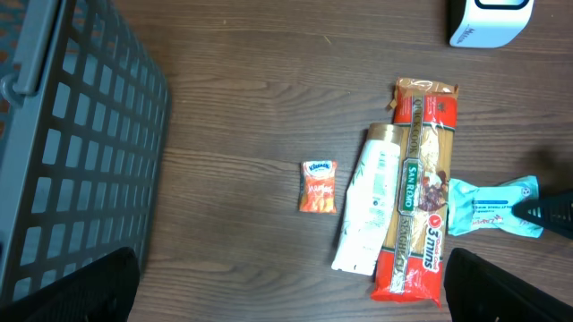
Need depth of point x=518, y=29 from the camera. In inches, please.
16 in
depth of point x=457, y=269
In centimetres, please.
8 cm
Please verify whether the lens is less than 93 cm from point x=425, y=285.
yes
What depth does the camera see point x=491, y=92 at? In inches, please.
17 in
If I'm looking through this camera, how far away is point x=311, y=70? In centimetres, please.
46 cm
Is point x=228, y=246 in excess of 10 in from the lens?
yes
